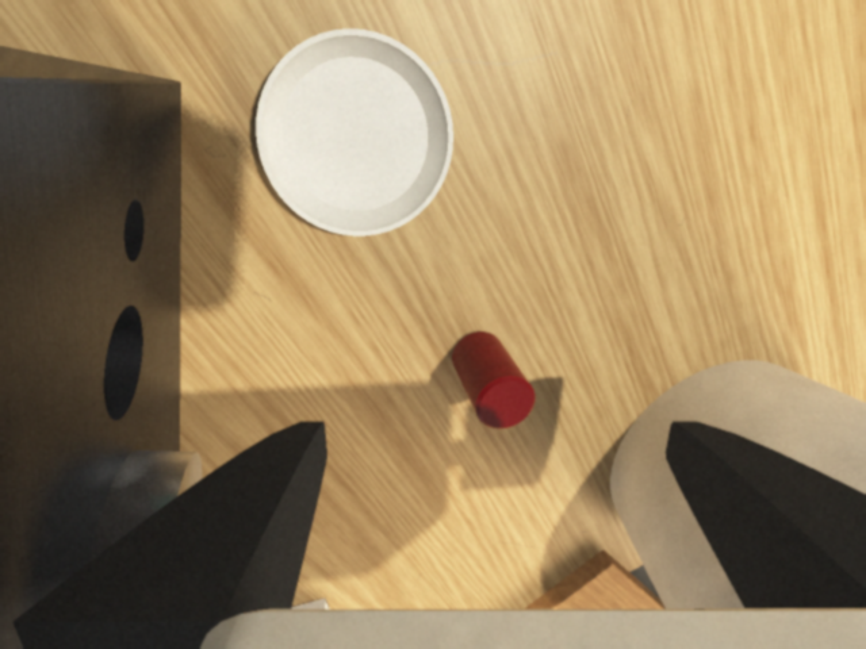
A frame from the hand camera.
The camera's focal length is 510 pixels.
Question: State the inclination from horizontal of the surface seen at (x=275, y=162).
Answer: Roughly 55 deg

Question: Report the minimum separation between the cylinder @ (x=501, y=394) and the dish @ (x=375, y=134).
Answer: Roughly 1.9 in

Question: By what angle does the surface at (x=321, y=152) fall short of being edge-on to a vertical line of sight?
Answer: Roughly 90 deg

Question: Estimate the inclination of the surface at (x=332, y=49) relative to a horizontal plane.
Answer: Roughly 53 deg

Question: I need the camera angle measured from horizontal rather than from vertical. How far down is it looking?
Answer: Roughly 63 deg

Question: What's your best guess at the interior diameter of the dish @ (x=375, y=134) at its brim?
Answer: Roughly 2.0 in

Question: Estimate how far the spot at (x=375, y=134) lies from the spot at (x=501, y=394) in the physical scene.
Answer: Roughly 3.4 in

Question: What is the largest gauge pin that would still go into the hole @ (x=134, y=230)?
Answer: Roughly 0.5 in

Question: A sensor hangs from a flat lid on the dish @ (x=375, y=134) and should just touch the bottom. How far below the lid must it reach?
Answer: Roughly 0.3 in

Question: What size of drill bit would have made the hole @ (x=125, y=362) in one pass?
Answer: Roughly 1.0 in

